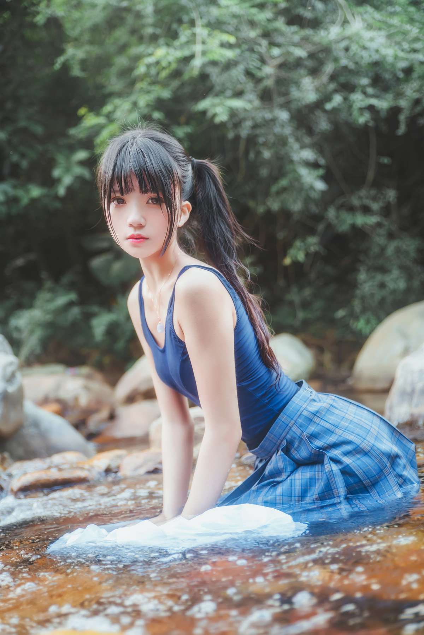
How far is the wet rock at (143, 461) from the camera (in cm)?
208.0
